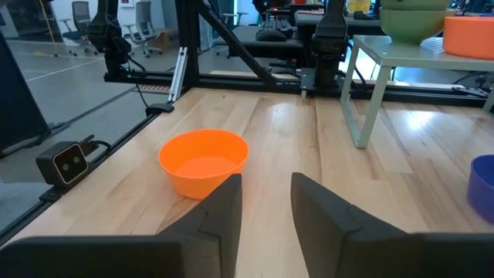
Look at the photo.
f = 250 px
(1) Left of the end effector or right of it, where's the dark blue mini bowl at (481, 181)?
Solution: Right.
(2) tool tip to the orange bowl at (204, 154), distance please
Report lengths in mm.
Solution: 293 mm.
